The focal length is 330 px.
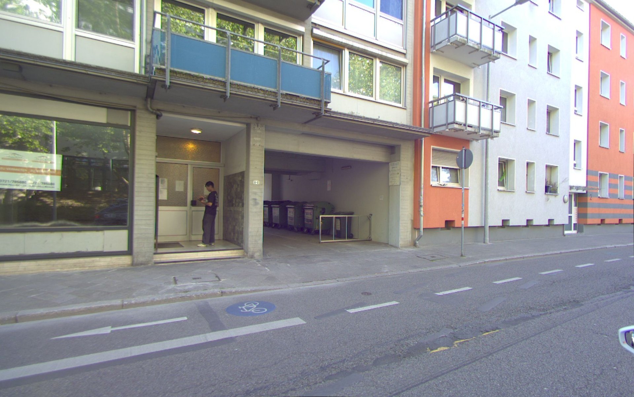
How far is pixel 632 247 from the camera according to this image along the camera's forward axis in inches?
496

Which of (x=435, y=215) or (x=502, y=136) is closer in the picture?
(x=435, y=215)

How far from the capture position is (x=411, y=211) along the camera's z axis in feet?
37.0

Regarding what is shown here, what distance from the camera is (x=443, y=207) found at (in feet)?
39.2

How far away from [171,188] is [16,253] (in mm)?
4025

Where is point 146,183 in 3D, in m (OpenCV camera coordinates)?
(-3.82, -0.38, 7.19)

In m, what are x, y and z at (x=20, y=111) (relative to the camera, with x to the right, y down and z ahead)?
(-5.67, -1.62, 6.17)

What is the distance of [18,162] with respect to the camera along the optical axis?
6219 mm

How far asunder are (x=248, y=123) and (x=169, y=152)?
3011 mm

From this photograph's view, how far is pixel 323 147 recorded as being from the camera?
397 inches

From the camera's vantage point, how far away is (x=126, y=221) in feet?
23.3

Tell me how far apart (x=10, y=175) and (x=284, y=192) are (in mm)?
13719

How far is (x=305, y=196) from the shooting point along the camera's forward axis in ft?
56.2

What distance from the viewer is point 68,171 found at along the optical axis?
17669 millimetres

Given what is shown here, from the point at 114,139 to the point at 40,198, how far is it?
460 inches

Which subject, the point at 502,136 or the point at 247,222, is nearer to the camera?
the point at 247,222

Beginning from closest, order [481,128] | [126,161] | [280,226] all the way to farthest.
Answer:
[126,161]
[481,128]
[280,226]

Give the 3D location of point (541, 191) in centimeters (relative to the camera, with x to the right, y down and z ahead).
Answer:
(1055, -43, 1547)

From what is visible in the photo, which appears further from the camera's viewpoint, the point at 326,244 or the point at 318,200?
the point at 318,200

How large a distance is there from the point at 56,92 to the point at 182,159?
3.64m

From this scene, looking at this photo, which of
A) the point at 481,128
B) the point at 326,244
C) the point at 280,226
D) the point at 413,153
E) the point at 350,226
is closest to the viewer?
the point at 326,244

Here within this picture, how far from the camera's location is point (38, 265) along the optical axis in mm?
6302

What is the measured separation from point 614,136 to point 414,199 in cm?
1740
